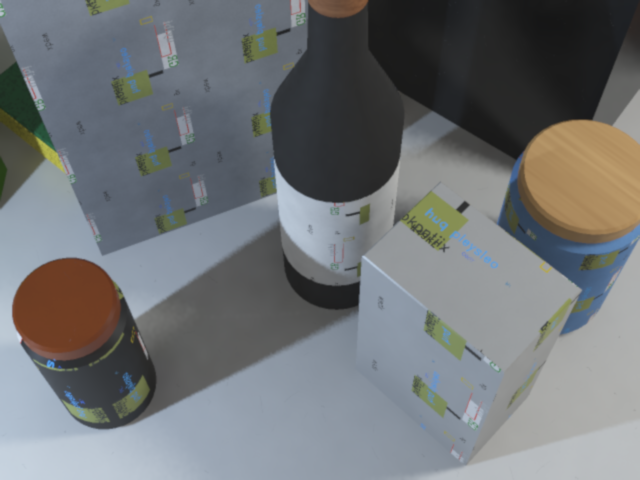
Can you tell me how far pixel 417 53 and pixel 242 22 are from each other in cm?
20.5

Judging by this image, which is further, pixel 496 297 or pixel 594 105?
pixel 594 105

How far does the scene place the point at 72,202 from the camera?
76.2 centimetres

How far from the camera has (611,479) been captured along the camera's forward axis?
0.659m

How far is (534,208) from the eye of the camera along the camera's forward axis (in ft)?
1.933

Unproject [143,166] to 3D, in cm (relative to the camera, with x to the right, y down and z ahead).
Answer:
(-11.6, -4.8, 66.6)

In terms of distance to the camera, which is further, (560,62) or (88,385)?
(560,62)

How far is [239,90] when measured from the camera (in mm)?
638

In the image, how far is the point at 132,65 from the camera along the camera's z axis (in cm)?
57.9

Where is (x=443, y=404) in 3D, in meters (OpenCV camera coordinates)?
(0.075, 0.099, 0.613)

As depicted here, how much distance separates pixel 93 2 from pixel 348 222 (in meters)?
0.193

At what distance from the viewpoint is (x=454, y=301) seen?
53.3cm

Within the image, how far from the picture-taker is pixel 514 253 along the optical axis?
1.791ft

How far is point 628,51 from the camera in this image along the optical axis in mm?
649

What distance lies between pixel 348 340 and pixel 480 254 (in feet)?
0.607

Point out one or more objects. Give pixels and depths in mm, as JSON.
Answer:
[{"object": "box", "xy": [457, 320], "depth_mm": 528}]

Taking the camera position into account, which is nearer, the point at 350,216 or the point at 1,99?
the point at 350,216

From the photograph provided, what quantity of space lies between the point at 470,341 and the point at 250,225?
27.0 centimetres
